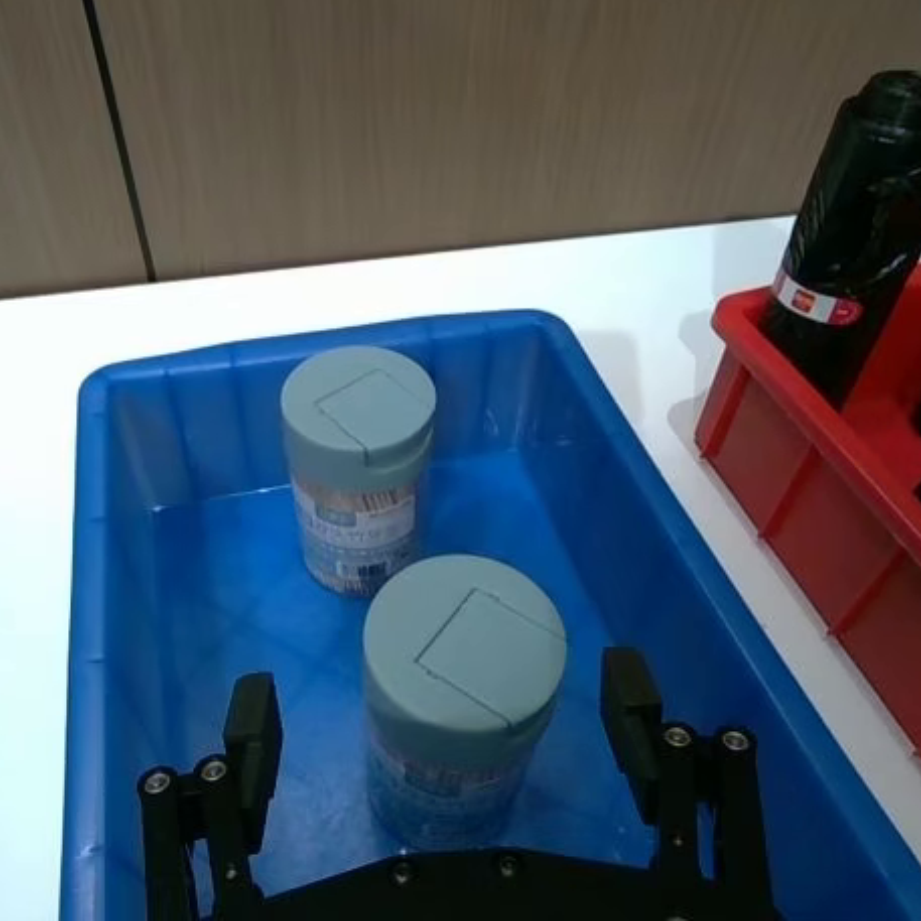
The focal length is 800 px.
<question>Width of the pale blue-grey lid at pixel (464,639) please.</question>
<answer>1.8 in.</answer>
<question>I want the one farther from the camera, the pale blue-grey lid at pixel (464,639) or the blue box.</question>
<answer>The blue box.</answer>
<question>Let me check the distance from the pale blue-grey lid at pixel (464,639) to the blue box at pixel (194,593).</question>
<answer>5.3 in.</answer>
